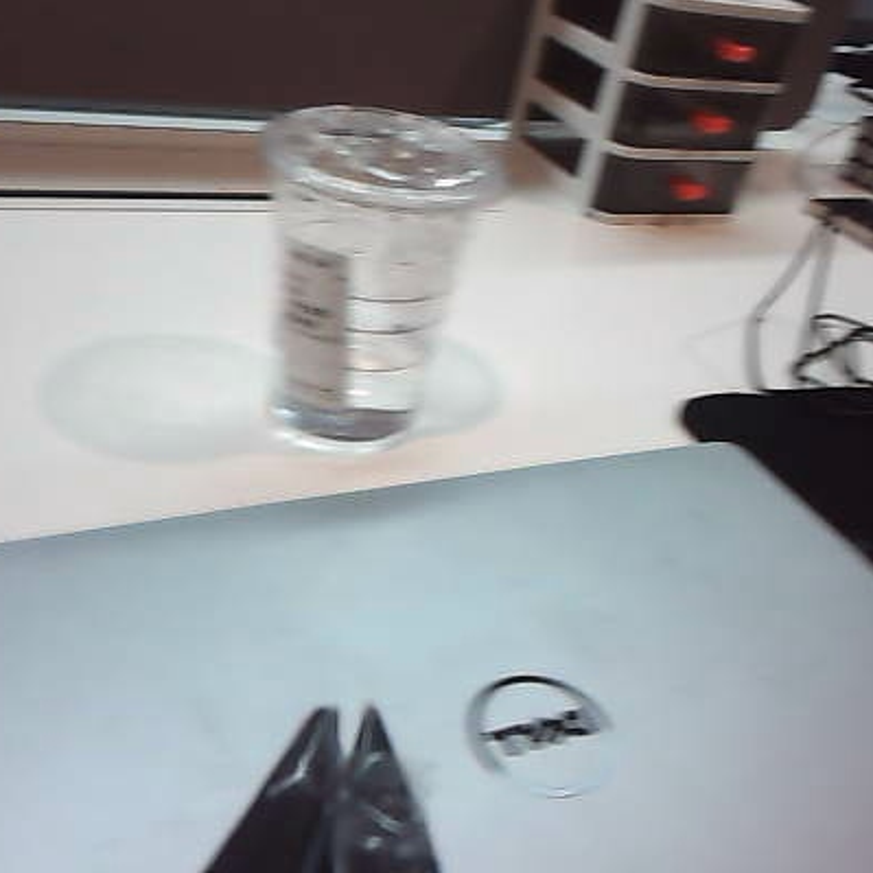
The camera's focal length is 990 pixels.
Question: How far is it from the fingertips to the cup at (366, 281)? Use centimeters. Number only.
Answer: 27.7

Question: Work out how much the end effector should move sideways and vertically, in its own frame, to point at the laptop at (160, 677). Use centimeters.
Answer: 6.7 to the left and 12.6 down

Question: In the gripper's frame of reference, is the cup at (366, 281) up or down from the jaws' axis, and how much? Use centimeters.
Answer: 7.5 down

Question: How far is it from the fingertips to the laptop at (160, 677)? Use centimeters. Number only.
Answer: 19.0

